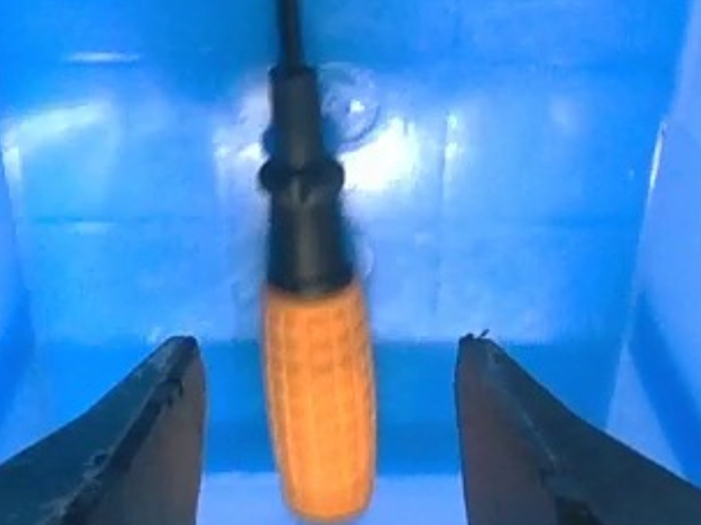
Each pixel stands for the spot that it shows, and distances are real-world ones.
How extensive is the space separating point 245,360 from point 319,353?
0.026 meters

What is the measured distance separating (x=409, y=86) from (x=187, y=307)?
67mm

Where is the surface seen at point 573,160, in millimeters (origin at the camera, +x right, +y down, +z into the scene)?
(44, -20, 197)

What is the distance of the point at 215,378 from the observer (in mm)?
221

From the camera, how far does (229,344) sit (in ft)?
0.710

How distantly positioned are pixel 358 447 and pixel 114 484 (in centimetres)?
10.9

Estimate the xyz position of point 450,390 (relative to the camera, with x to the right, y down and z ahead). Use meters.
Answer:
(0.022, 0.028, 0.224)

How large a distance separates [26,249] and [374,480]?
9.4cm

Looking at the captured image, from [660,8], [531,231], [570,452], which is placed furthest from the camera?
[531,231]

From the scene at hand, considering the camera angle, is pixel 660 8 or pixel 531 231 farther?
pixel 531 231

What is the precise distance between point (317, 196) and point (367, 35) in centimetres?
3.2

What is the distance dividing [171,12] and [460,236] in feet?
0.237

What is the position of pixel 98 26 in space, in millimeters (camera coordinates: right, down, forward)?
(-46, -43, 181)

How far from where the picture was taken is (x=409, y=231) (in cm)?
20.4

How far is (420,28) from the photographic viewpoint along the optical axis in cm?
18.2

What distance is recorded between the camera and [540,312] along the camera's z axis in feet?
0.703

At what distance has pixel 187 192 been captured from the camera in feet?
0.650

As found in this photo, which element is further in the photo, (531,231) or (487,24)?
(531,231)

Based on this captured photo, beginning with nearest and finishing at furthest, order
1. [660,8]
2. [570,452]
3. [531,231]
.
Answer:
[570,452], [660,8], [531,231]

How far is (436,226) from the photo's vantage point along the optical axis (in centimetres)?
20.4

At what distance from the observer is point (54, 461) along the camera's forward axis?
0.375 ft

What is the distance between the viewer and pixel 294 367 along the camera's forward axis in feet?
0.656

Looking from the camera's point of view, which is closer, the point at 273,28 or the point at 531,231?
the point at 273,28
